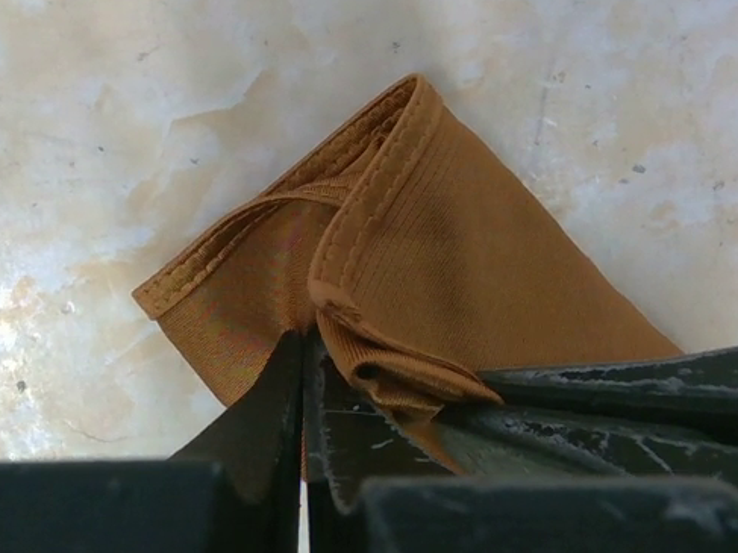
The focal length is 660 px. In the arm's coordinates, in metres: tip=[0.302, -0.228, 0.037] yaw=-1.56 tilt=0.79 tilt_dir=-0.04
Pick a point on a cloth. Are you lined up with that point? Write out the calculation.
Cloth: at (396, 249)
Where the gripper would land if lowered vertically: (301, 332)
Gap right in the image ≈ 0.017 m
Gap up in the image ≈ 0.024 m
Image right, in the arm's axes = (cos(yaw), sin(yaw)) = (cos(-1.56), sin(-1.56)) = (0.011, -1.000)
Image up, in the arm's axes = (-sin(yaw), cos(yaw)) = (1.000, 0.011)
Move = gap right × image right + gap up × image up = 0.017 × (0.011, -1.000) + 0.024 × (1.000, 0.011) = (0.024, -0.017) m
Target = tip + move = (0.302, -0.228) + (0.024, -0.017) = (0.326, -0.245) m
Length of the move = √(0.024² + (-0.017)²) = 0.029 m
Lined up (within 0.02 m)? 0.029 ≥ 0.02, so no
